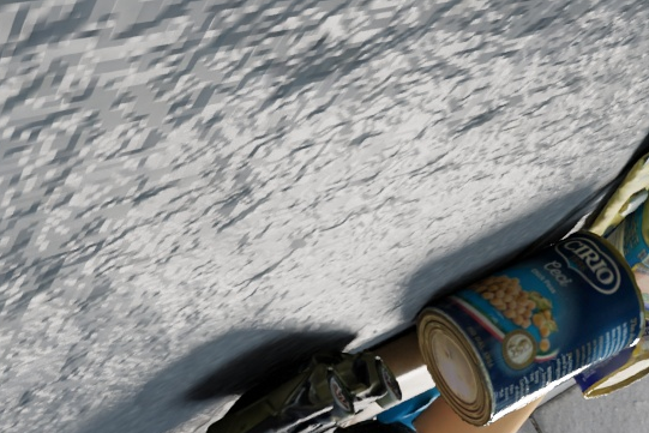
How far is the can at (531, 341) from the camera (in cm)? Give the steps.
Endpoints: (431, 378), (634, 277)
Physical span ≈ 12.9 cm
Apparent span = √((634 − 431)² + (378 − 277)²) = 227 px
Focal length ≈ 1100 px
Distance = focal length × physical span ÷ apparent span = 1100 × 12.9 ÷ 227 = 62.5 cm
